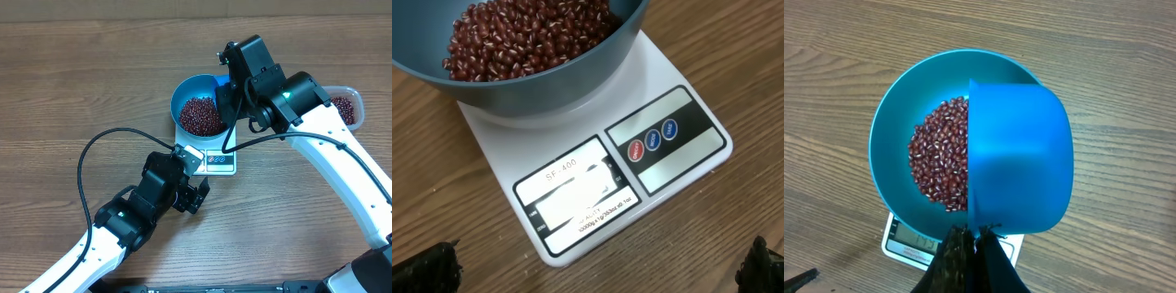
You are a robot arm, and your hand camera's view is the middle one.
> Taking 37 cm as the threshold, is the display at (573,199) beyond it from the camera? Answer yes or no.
No.
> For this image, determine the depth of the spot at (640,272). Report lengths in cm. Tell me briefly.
The distance between the lens and the spot at (640,272) is 19.1 cm.
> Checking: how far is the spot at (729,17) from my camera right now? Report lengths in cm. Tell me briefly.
The camera sees the spot at (729,17) at a depth of 26.5 cm.
